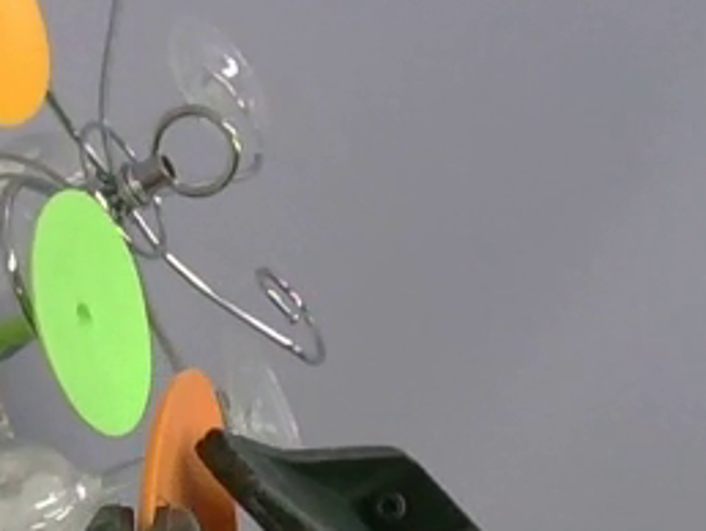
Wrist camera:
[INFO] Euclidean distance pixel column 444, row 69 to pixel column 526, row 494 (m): 0.296
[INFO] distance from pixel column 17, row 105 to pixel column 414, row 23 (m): 0.470
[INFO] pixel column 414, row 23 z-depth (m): 0.765
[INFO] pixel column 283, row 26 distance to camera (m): 0.793
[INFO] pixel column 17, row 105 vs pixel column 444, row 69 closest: pixel column 17, row 105
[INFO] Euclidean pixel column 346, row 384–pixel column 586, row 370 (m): 0.168
